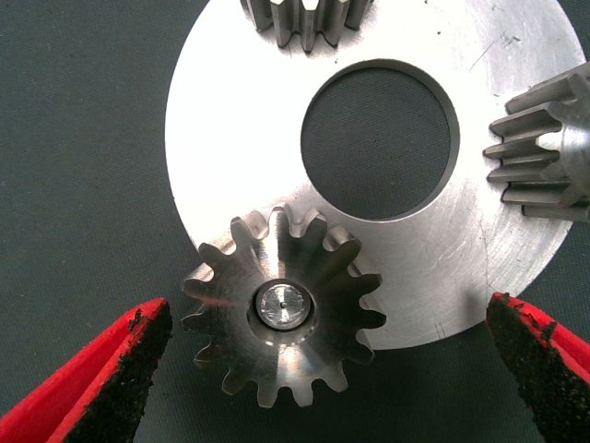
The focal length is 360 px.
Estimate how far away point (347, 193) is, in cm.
12.1
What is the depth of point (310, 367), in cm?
8.9
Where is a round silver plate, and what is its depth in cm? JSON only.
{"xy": [231, 138], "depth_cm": 11.3}
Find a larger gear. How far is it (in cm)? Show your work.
Position in the image: (280, 318)
Endpoints: (280, 208), (284, 386)
Apparent span = √((284 - 280)² + (386 - 208)²) = 178 px
True span ≈ 4.5 cm
Depth = focal length · true span / apparent span = 360 · 4.5 / 178 = 9.1 cm
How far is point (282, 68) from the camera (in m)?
0.111
